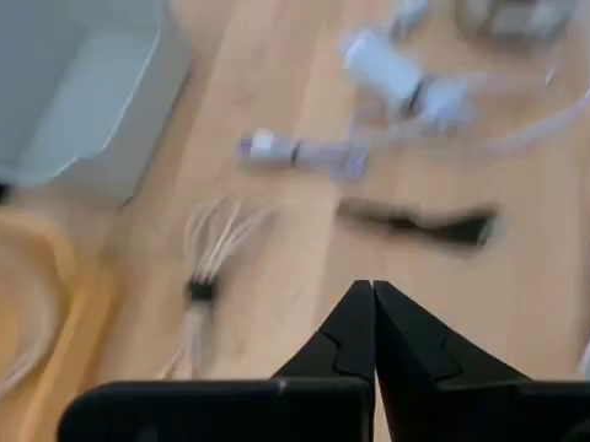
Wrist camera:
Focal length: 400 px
The depth of the grey bin at (53,92) is 15.5 inches.
The direct distance between the point at (10,249) and the grey bin at (53,92) works out to 6.7 inches.
The point at (360,238) has a depth from the camera of 12.0 inches.
The point at (128,246) lies at roughly 13.5 inches from the camera.
Relative to the camera, the point at (69,318) sits at a depth of 11.5 inches.
The point at (342,166) sits 12.9 inches from the camera.
The point at (547,220) lies at roughly 11.0 inches from the camera.
